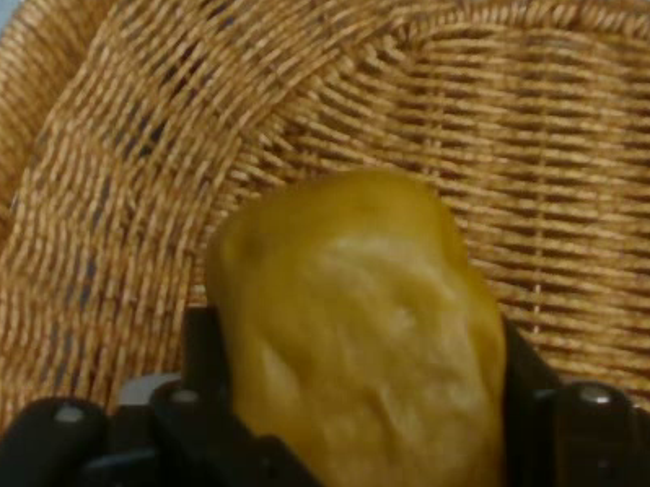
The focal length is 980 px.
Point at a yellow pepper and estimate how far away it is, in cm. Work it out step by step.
Position in the image: (364, 326)
Opposite edges: (225, 340), (504, 340)
Size in the image = 504 − 225 = 279 px
Real size ≈ 4.3 cm
Depth = focal length × real size ÷ size in the image = 980 × 4.3 ÷ 279 = 15.1 cm
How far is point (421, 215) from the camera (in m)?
0.162
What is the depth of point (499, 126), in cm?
26.0
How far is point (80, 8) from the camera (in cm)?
23.9
